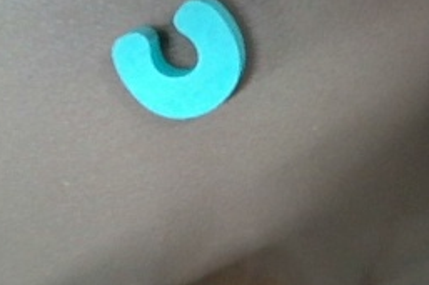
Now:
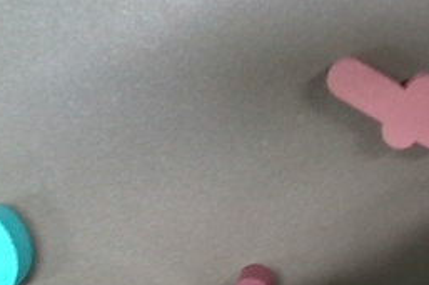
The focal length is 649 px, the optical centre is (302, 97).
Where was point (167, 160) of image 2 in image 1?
out of view
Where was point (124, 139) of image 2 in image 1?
out of view
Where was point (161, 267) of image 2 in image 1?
[399, 46]
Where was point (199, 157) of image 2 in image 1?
out of view
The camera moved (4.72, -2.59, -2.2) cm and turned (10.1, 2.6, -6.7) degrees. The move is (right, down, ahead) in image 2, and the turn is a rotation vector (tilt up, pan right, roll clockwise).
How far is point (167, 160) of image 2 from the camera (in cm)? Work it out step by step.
Same point in image 1: out of view, so can't triangulate
Depth ≈ 15.1 cm
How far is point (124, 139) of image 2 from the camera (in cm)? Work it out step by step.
Same point in image 1: out of view, so can't triangulate
Depth ≈ 15.0 cm
